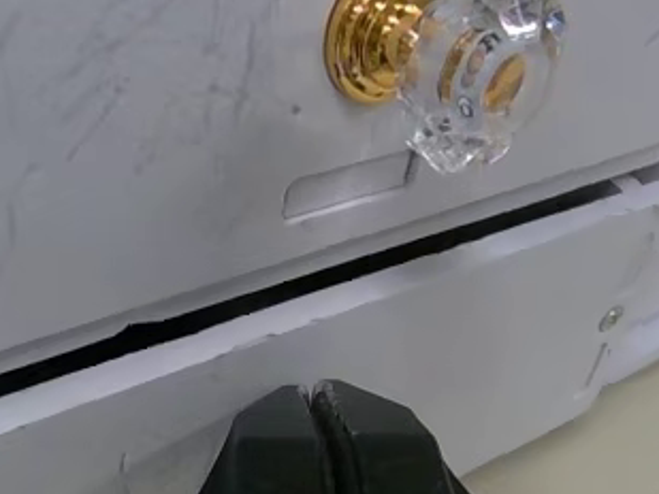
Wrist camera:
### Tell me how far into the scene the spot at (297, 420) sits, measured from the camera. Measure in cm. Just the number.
8.7

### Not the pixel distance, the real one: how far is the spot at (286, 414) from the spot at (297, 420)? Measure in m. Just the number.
0.002

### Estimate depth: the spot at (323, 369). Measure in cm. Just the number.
10.1

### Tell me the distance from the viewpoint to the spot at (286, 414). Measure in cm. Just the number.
8.9

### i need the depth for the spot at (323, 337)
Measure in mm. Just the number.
98

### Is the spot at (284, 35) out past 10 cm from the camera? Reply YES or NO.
NO

